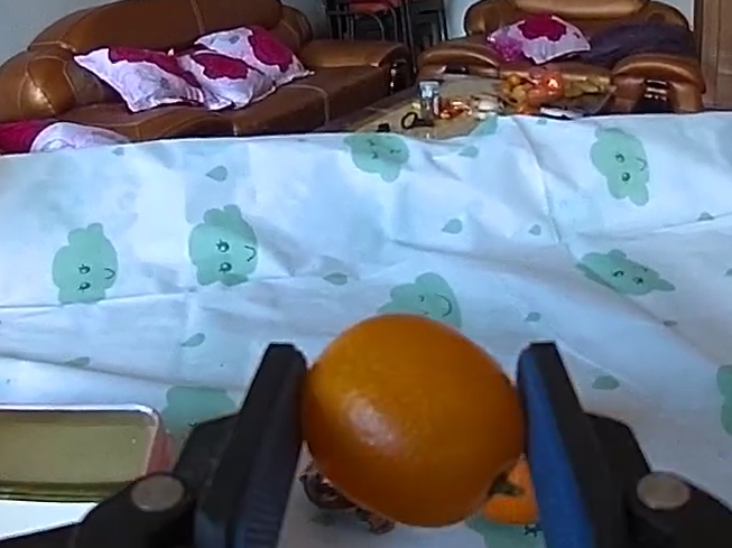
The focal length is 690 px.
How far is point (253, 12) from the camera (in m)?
3.571
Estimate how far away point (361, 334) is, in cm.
11.3
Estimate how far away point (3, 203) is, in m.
0.406
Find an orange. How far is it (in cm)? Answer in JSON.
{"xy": [408, 411], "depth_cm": 10.3}
